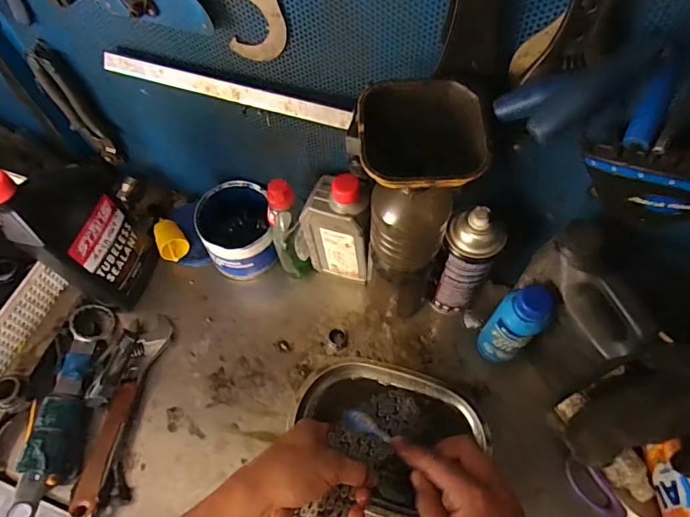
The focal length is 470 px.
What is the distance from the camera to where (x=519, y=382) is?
0.569 meters

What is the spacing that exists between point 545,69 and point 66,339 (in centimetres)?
61.4

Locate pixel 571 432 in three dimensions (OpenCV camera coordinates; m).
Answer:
(0.249, 0.190, 0.513)

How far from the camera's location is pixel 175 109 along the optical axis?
0.564 meters

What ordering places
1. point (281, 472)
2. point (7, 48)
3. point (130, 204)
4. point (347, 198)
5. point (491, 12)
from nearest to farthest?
point (491, 12), point (281, 472), point (347, 198), point (7, 48), point (130, 204)

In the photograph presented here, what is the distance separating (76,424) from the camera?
0.554 meters

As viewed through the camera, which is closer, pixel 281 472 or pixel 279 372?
pixel 281 472

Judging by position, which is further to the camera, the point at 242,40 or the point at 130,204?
the point at 130,204

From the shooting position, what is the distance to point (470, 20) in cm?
35.9

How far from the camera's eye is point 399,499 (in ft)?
1.662

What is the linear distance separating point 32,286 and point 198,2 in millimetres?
415

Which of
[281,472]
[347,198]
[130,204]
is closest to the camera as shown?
[281,472]

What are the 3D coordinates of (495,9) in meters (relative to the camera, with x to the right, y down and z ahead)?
(0.111, -0.184, 0.346)

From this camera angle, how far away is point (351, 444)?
0.469m

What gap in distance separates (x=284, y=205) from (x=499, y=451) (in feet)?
1.228

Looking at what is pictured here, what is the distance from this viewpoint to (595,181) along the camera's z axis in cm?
41.0

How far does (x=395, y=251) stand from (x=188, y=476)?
0.347 meters

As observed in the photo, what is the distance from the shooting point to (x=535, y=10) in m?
0.333

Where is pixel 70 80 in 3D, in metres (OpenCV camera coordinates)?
(-0.331, -0.215, 0.564)

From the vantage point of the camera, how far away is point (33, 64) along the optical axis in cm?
53.5

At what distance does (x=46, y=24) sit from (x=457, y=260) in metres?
0.509

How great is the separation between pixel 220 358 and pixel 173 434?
0.335 ft

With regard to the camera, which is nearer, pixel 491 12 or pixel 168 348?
pixel 491 12
